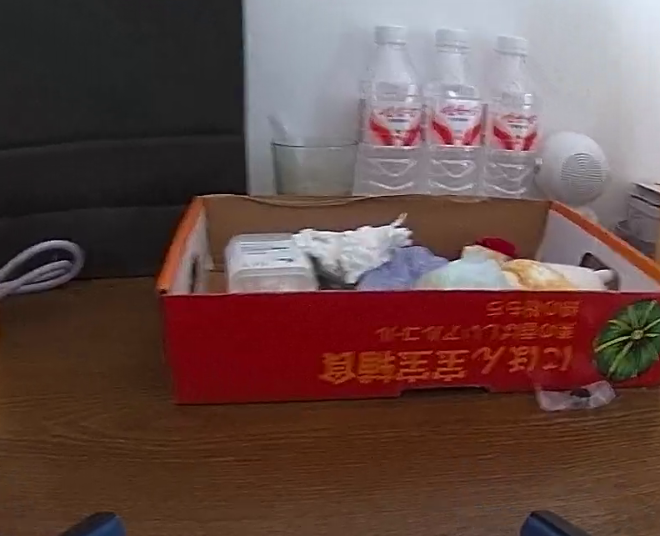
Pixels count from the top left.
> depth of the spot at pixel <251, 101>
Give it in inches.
25.1 inches
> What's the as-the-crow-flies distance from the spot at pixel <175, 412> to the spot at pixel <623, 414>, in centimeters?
27.5 centimeters
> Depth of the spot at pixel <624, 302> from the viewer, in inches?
14.0 inches
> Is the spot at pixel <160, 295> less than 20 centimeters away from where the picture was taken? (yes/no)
No
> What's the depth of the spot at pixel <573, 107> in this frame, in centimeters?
66.7 centimeters
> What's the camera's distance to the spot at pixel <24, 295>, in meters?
0.511 meters
